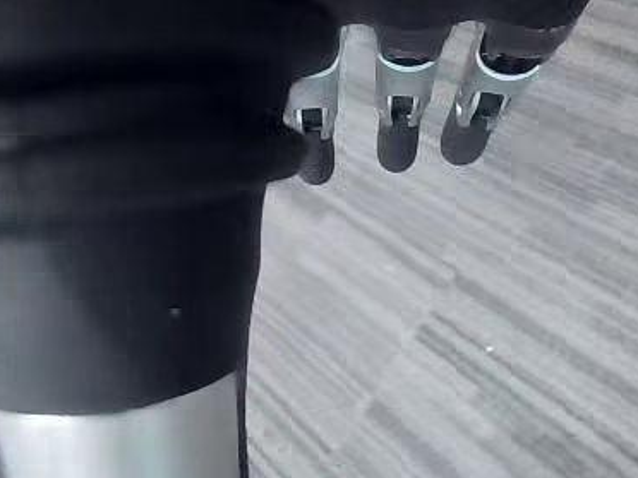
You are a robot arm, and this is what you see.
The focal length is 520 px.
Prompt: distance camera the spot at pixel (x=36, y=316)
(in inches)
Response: 2.0 inches

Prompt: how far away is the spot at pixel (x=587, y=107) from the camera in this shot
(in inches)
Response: 25.9 inches

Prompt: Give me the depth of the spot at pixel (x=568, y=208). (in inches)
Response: 24.8 inches

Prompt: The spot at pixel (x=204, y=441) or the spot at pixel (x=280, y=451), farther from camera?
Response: the spot at pixel (x=280, y=451)

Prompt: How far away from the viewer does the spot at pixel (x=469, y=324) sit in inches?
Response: 26.1 inches

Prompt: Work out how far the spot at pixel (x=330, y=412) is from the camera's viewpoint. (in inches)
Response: 28.9 inches

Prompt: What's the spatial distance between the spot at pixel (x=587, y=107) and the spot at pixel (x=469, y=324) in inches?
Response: 12.1 inches

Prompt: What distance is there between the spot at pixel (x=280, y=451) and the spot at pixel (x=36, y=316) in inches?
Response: 30.4 inches

